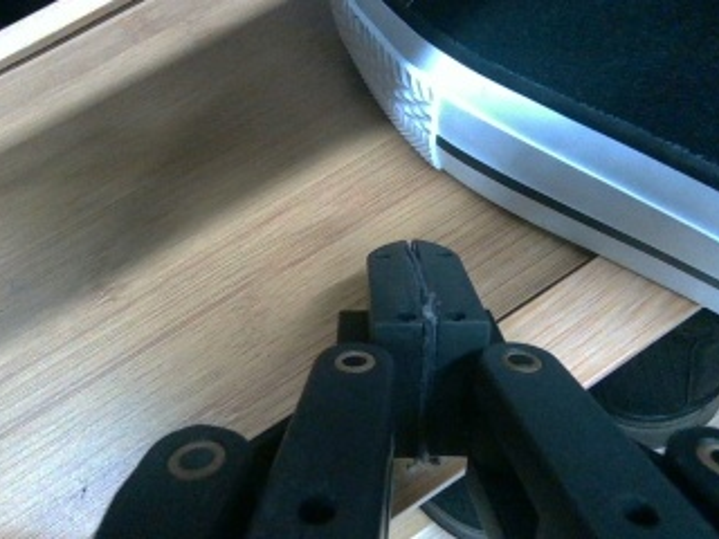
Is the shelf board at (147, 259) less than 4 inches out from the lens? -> no
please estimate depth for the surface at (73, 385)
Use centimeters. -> 13.2 centimeters
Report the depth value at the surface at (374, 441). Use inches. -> 2.3 inches
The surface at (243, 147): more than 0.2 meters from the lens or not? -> no
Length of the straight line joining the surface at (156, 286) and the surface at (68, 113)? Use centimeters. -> 9.1 centimeters
